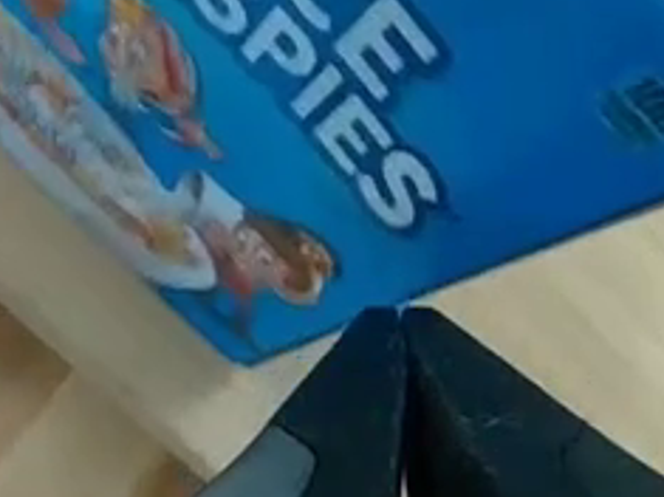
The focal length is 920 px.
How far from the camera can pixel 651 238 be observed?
0.745 ft

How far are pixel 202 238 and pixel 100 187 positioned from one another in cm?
2.2

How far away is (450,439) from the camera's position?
0.259 ft

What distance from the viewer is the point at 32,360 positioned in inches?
7.99

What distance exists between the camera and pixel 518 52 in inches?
2.90

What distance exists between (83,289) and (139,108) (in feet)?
0.18

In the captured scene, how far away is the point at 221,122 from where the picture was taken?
0.11 meters

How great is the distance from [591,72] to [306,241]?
0.06 meters

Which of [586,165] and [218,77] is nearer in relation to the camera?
[586,165]

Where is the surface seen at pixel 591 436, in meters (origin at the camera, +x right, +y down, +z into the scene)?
(0.021, 0.015, 0.074)

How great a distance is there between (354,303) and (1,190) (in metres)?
0.08

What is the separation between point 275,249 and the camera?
0.417 ft

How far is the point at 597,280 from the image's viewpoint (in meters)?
0.22

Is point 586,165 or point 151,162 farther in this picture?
point 151,162

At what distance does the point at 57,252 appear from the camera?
166mm

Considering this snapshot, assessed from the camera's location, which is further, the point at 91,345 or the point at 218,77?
the point at 91,345

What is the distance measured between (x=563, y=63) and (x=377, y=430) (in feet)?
0.11

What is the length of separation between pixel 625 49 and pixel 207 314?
0.11m

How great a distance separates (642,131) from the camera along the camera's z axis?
0.07 m

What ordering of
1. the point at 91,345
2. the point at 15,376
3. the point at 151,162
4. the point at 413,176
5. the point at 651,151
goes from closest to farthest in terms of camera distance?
the point at 651,151 → the point at 413,176 → the point at 151,162 → the point at 91,345 → the point at 15,376

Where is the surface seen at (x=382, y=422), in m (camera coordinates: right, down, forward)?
(0.004, 0.014, 0.075)

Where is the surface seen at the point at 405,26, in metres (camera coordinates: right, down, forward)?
(0.006, -0.019, 0.079)

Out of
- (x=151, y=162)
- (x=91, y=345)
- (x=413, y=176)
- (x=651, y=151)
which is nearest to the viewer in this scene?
(x=651, y=151)
